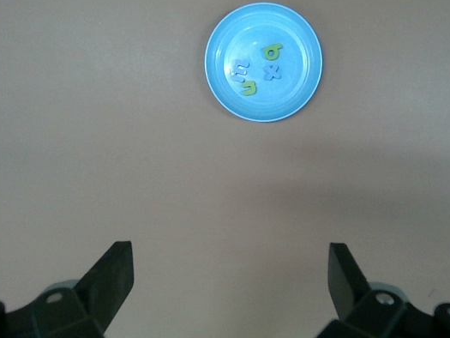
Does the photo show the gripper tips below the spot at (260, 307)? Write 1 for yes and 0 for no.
0
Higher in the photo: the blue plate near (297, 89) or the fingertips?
the blue plate near (297, 89)
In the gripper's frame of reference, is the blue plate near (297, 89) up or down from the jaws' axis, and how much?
up by 0.106 metres
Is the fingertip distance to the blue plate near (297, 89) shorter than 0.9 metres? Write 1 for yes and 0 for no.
1
